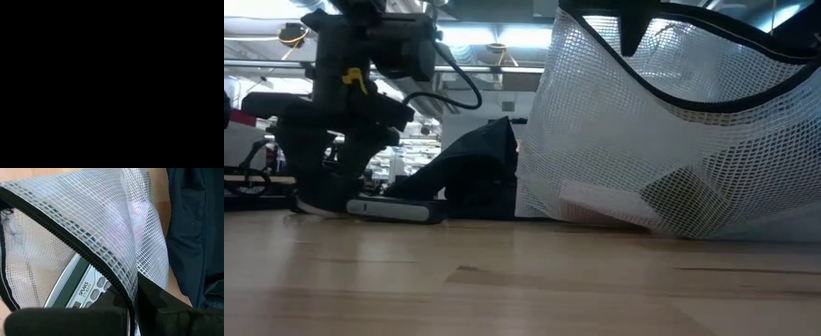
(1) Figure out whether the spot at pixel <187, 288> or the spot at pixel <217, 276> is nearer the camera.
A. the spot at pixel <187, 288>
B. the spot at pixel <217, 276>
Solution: A.
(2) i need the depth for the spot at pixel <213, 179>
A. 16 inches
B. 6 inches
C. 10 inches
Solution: C.
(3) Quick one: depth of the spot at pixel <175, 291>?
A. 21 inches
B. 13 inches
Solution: B.
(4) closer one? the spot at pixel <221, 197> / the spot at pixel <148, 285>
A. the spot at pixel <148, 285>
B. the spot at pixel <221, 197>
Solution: A.
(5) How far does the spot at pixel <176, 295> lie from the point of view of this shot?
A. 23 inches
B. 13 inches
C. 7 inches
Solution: B.
